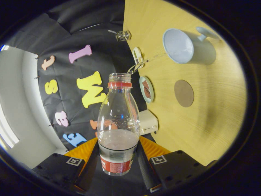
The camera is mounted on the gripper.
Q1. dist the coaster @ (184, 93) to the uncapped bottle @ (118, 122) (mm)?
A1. 286 millimeters

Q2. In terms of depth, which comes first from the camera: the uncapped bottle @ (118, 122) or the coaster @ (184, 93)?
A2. the uncapped bottle

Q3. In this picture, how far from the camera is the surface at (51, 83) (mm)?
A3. 829 millimeters

